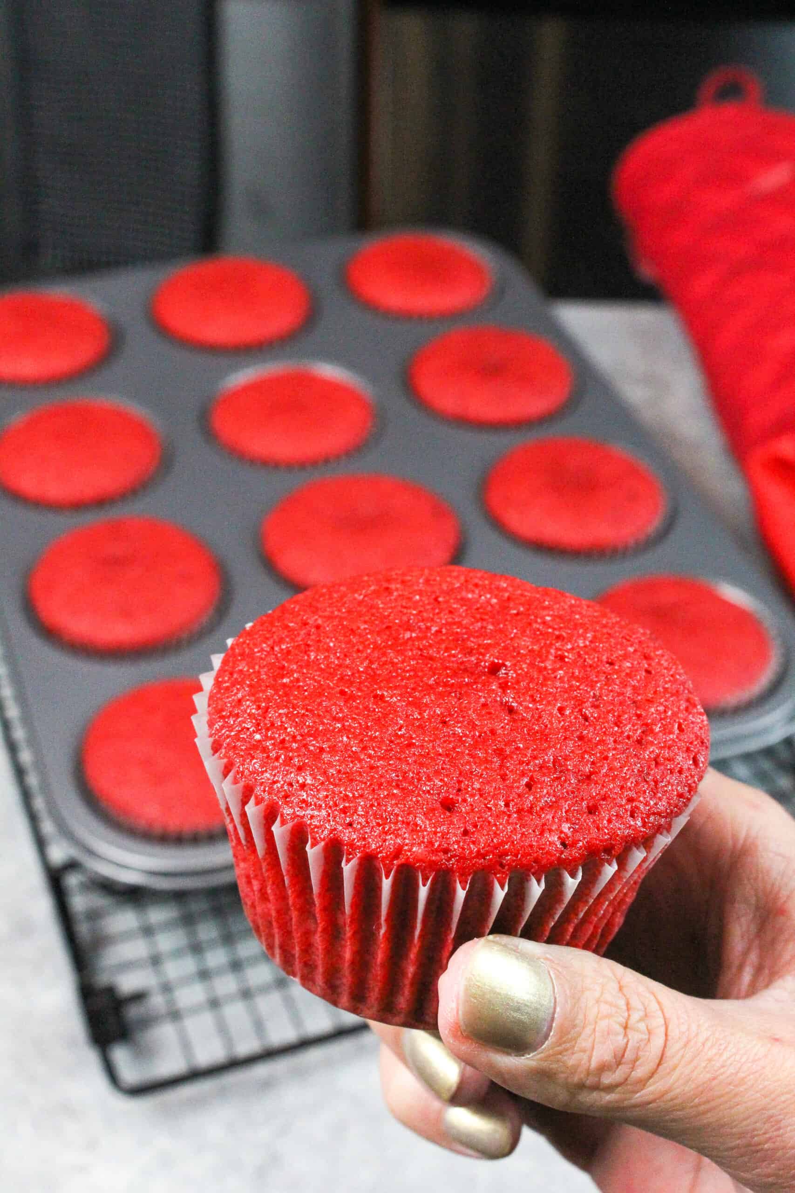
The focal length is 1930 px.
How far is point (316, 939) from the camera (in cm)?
27.8
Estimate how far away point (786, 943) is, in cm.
30.9
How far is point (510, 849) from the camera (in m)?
0.25
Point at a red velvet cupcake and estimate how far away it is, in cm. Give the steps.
Location: (441, 774)
Opposite edges: (227, 825), (702, 714)
Apparent size = √((702 - 227)² + (825 - 714)²) = 488 px
True size ≈ 6.7 cm
Depth = focal length × true size / apparent size = 1930 × 6.7 / 488 = 26.5 cm
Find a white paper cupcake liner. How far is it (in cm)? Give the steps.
Location: (397, 908)
Opposite edges: (240, 880), (615, 929)
Apparent size = √((615 - 240)² + (929 - 880)²) = 378 px
True size ≈ 5.3 cm
Depth = focal length × true size / apparent size = 1930 × 5.3 / 378 = 27.1 cm
